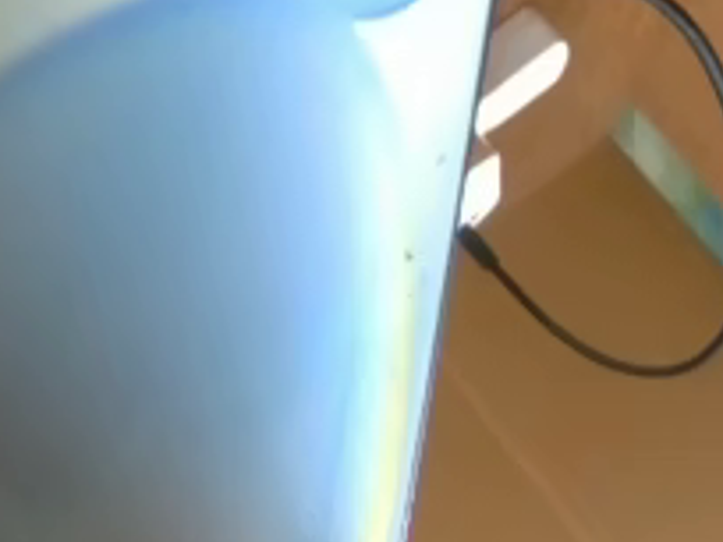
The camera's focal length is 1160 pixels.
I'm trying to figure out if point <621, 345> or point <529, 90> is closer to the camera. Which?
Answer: Point <529, 90> sits closer.
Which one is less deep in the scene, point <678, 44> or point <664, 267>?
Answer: The nearer one is point <678, 44>.
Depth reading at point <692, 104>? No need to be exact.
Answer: Depth: 85 cm.
